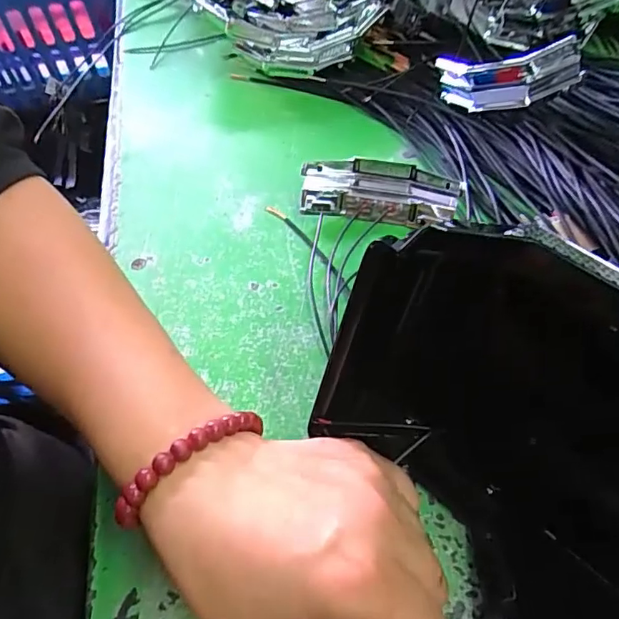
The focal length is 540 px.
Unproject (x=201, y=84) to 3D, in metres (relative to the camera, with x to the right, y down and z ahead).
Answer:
(-0.094, -0.196, 0.469)

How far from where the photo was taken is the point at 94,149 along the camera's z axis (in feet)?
2.801

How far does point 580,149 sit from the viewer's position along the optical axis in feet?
1.135

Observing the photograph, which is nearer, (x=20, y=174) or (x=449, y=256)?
(x=449, y=256)

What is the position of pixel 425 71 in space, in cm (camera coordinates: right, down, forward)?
(9.1, -18.6, 42.1)

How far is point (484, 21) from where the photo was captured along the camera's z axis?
42.8 cm

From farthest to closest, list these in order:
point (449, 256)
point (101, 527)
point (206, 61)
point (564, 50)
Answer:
point (206, 61)
point (564, 50)
point (101, 527)
point (449, 256)

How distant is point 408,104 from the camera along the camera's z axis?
1.327ft

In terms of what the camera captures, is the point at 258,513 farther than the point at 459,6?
No

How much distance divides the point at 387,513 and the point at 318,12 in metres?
0.388

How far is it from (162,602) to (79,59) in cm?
87.9

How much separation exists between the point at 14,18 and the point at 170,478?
0.866 metres

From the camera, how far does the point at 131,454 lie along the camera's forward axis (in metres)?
0.202

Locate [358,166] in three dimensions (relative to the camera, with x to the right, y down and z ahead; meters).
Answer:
(0.032, -0.093, 0.350)

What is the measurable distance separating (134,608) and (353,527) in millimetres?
113

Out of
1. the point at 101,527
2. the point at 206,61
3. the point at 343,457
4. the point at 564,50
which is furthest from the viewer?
the point at 206,61

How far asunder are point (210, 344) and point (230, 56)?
302 mm

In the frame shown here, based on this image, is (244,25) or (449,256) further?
(244,25)

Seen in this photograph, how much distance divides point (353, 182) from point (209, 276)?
0.364 ft

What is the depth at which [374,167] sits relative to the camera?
1.151ft

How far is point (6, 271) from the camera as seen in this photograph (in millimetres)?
235

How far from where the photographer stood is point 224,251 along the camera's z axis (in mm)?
344

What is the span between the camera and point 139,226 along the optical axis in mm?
362
